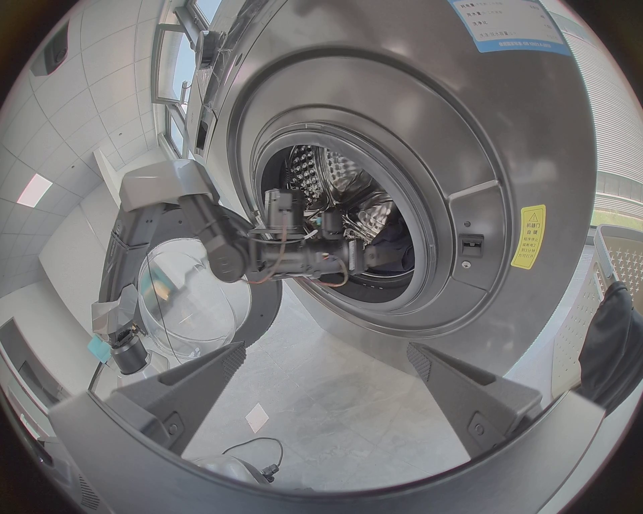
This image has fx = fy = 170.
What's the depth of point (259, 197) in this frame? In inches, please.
11.9

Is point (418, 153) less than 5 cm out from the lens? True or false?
False

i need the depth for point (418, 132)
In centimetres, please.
9.5

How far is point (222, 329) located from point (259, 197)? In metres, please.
0.364

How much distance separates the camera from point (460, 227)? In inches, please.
4.7

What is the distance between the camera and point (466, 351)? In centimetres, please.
19.0

